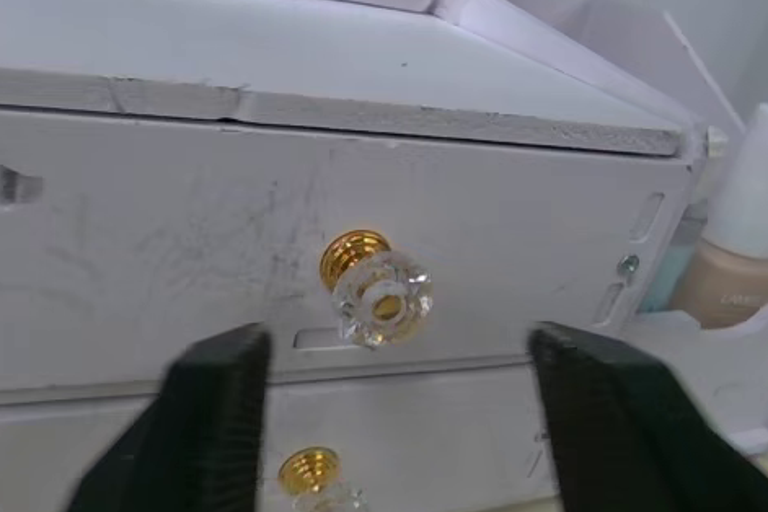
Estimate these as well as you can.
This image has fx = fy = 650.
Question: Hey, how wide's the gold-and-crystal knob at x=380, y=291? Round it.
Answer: Around 2 cm, I'd say.

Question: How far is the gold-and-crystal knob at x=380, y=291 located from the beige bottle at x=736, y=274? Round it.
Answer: Just about 15 cm.

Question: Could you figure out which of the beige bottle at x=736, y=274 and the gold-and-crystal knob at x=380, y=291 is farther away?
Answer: Probably the beige bottle.

